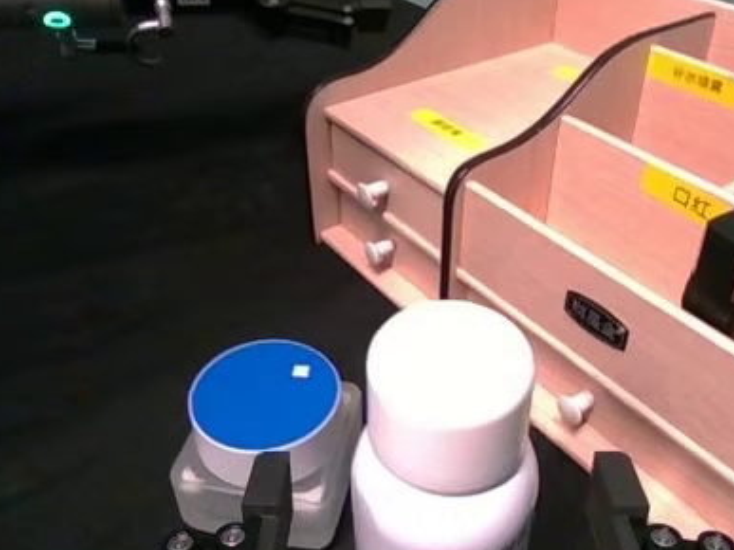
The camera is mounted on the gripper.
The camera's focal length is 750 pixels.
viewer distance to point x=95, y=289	40.8 centimetres
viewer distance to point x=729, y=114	32.4 centimetres
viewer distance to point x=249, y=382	27.6 centimetres
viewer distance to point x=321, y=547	28.4 centimetres
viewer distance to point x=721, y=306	23.8 centimetres
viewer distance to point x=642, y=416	27.4 centimetres
